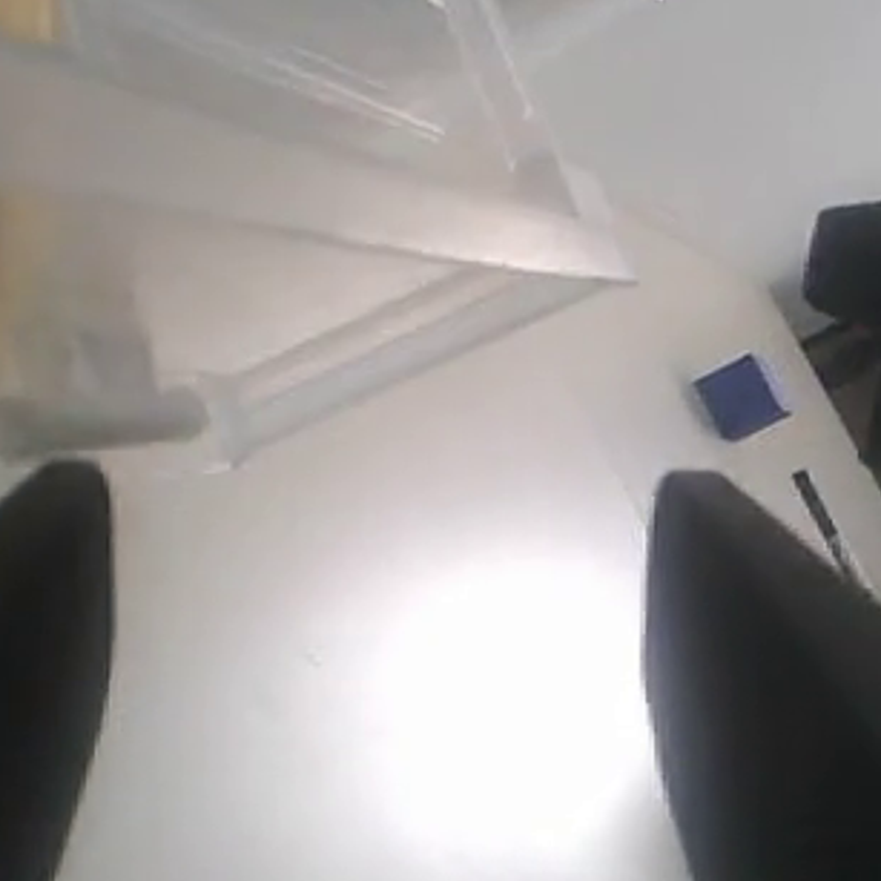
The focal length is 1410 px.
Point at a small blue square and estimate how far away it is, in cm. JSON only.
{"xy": [738, 394], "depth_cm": 134.2}
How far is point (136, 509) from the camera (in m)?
0.449
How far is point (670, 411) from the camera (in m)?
1.158
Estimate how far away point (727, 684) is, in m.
0.103
